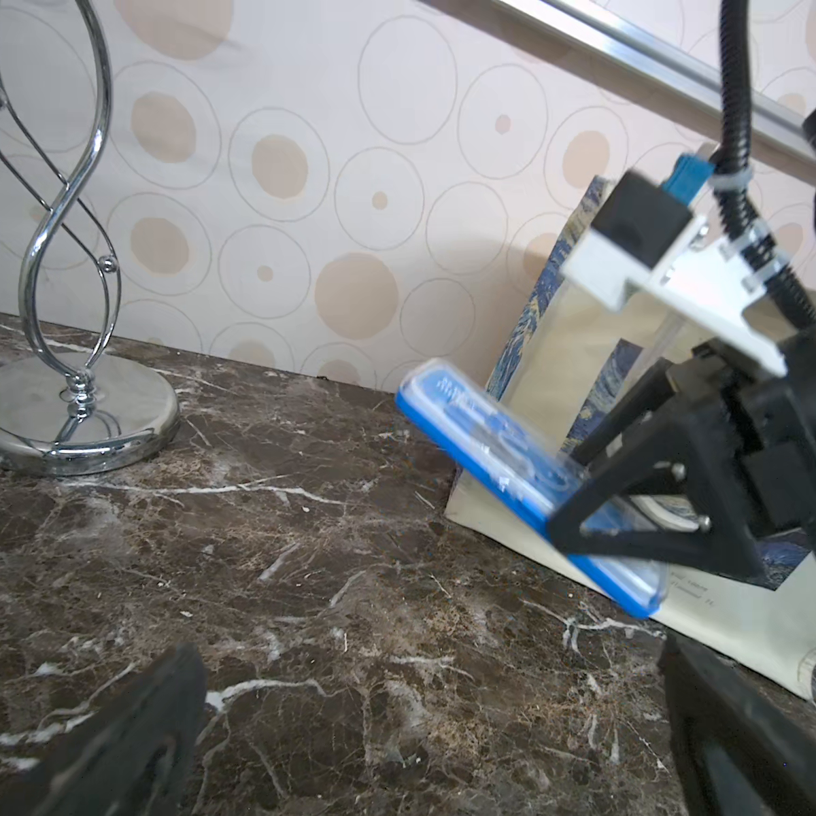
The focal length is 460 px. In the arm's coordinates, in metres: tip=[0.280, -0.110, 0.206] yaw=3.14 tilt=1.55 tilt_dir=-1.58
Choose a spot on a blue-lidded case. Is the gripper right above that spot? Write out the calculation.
Blue-lidded case: pixel (529, 474)
Where the gripper would land: below the picture
Offset right in the picture ≈ 0.061 m
Offset up in the picture ≈ 0.124 m
Picture right, in the arm's axes = (cos(yaw), sin(yaw)) = (cos(3.14), sin(3.14)) = (-1.000, 0.002)
Picture up, in the arm's axes = (-sin(yaw), cos(yaw)) = (-0.002, -1.000)
Move = offset right * picture right + offset up * picture up = 0.061 * (-1.000, 0.002) + 0.124 * (-0.002, -1.000) = (-0.061, -0.124) m
Goal = tip + move = (0.280, -0.110) + (-0.061, -0.124) = (0.219, -0.234) m
Length of the move = sqrt((-0.061)^2 + (-0.124)^2) = 0.138 m
Lined up (within 0.02 m)? 0.138 >= 0.02, so no
